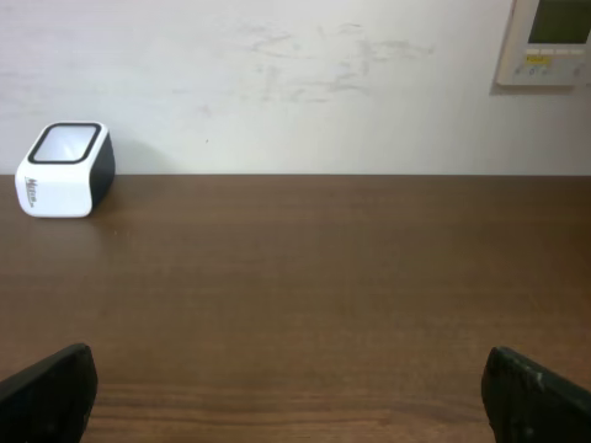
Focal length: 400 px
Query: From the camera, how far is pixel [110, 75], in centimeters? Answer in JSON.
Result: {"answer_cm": 55.2}
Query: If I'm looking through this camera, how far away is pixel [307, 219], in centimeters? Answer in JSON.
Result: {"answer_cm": 50.9}
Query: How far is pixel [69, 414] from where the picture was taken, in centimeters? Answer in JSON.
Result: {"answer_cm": 8.4}
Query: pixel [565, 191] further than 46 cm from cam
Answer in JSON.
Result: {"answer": true}
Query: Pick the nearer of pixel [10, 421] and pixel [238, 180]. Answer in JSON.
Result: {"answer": "pixel [10, 421]"}
